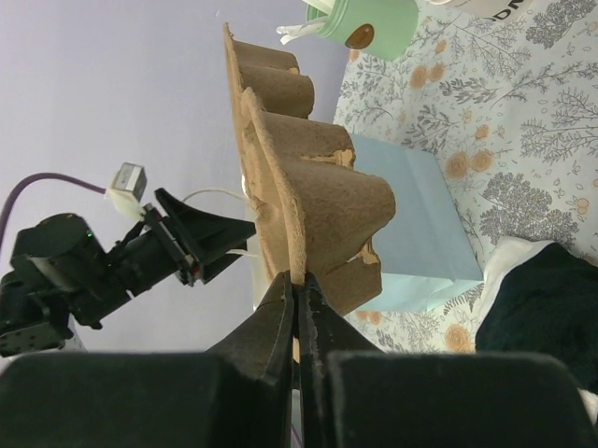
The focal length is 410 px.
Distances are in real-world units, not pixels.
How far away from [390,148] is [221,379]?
550 mm

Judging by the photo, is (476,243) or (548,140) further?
(476,243)

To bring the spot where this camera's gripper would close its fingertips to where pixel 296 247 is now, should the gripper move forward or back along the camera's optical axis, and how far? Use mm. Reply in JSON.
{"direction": "back", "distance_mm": 22}

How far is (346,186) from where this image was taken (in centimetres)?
14.6

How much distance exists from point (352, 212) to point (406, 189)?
0.40 m

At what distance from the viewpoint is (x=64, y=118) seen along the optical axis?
72.1 cm

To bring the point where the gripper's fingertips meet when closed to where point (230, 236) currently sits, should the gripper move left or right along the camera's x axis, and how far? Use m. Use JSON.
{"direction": "left", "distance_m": 0.079}

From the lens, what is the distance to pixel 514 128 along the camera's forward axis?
49.3 cm

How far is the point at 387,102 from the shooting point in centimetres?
72.3

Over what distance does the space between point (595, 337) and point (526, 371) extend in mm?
317

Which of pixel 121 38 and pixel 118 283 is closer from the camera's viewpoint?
pixel 118 283

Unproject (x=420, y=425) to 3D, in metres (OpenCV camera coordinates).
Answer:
(0.009, 0.015, 0.029)

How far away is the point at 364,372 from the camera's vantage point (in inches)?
1.26

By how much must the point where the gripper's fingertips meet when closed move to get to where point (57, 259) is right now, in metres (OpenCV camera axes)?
(-0.216, 0.011, 0.210)

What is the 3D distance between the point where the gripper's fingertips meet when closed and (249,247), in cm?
37.1

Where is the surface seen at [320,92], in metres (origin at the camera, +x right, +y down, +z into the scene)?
(0.049, -0.295, 0.910)

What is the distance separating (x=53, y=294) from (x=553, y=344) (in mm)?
445

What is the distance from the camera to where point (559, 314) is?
1.030 feet

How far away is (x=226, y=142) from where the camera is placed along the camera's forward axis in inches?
33.59

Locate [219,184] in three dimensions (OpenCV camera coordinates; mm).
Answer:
(-171, -85, 871)

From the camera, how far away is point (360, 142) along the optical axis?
52.4cm

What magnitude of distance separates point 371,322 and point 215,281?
0.39m

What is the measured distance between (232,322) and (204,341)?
78 mm

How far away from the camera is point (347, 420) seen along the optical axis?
0.100ft

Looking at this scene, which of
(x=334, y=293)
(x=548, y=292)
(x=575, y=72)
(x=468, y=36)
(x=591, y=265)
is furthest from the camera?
(x=468, y=36)

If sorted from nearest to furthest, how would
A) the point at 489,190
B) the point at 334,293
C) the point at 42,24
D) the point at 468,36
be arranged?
1. the point at 334,293
2. the point at 489,190
3. the point at 468,36
4. the point at 42,24

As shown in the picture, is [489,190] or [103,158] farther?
[103,158]
